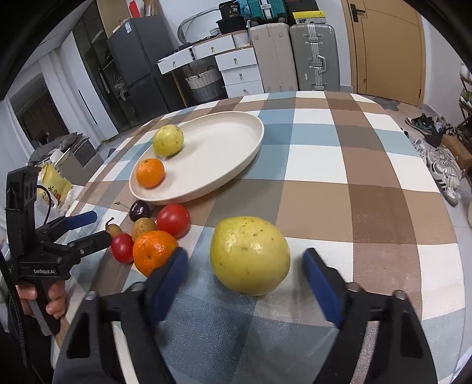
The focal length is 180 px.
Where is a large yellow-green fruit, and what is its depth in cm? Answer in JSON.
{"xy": [250, 252], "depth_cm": 11.0}
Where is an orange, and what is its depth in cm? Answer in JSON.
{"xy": [153, 247], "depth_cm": 15.0}
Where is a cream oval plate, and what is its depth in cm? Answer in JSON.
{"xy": [221, 143], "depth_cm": 31.1}
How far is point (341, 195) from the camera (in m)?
0.184
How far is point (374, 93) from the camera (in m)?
1.897
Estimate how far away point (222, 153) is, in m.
0.289
